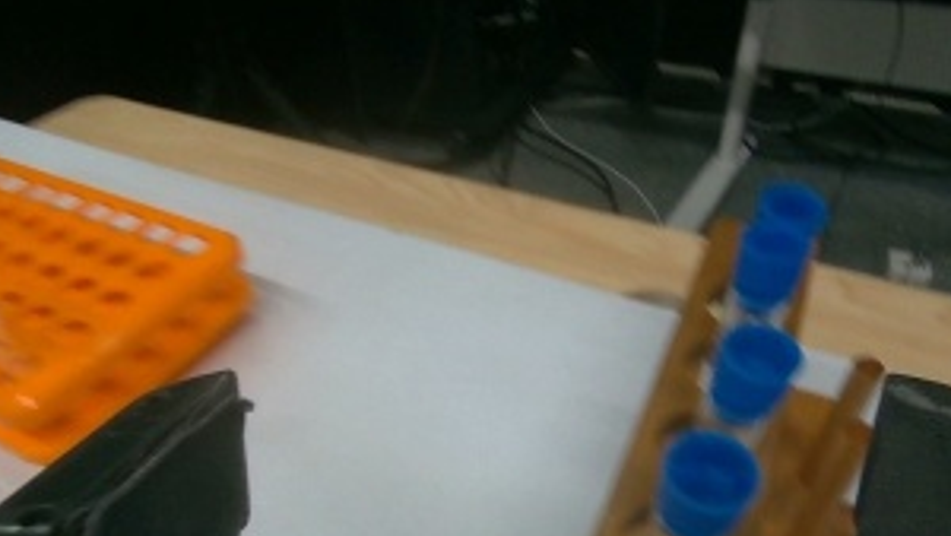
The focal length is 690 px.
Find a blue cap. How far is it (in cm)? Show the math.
Location: (708, 483)
Edges: (663, 469), (742, 509)
Apparent size = sqrt((742 - 663)^2 + (509 - 469)^2) = 89 px
Real size: about 1.5 cm
Distance from the camera = focal length * real size / apparent size = 690 * 1.5 / 89 = 11.6 cm
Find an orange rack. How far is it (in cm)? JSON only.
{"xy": [115, 283], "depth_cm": 29.7}
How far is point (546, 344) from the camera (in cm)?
32.6
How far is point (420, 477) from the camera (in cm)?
27.5
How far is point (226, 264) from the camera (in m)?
0.311
